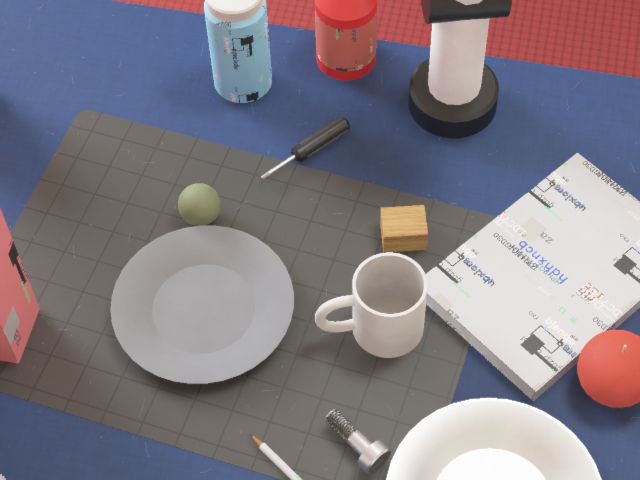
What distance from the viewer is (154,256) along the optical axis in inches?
50.90

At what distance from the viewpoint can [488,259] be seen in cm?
127.4

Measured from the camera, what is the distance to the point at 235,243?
129.9cm

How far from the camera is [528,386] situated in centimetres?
120.6

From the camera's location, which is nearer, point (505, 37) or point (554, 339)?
point (554, 339)

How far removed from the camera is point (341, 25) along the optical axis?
1357 mm

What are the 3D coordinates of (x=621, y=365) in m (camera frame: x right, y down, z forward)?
(0.266, 0.111, 1.161)

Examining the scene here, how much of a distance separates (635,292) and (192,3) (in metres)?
1.569

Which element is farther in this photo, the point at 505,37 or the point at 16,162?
the point at 505,37

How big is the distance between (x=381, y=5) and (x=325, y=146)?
129.8 centimetres

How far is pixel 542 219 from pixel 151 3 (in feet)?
4.946

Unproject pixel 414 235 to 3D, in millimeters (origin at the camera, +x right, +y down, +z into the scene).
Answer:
(92, -4, 1283)

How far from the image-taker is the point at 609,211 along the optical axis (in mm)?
1302

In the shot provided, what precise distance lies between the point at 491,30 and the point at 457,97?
1258 millimetres

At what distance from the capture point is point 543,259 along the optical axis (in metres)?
1.273

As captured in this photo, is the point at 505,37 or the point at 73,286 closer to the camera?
the point at 73,286

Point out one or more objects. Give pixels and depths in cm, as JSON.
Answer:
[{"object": "book", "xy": [544, 276], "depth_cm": 126.2}, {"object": "screwdriver", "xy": [315, 142], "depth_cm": 136.0}]

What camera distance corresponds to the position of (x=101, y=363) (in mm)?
1244
